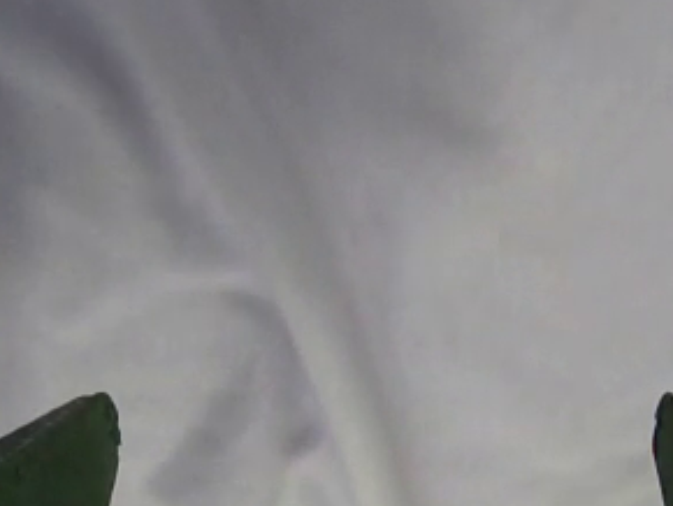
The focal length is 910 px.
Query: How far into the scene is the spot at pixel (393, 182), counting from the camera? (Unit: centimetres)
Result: 19.6 centimetres.
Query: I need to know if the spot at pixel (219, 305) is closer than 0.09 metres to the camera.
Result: No.
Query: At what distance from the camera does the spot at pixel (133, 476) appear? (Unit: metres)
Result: 0.222 metres.
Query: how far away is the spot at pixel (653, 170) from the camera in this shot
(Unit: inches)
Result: 8.5 inches.
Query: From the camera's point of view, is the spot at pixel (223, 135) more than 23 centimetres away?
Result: No.
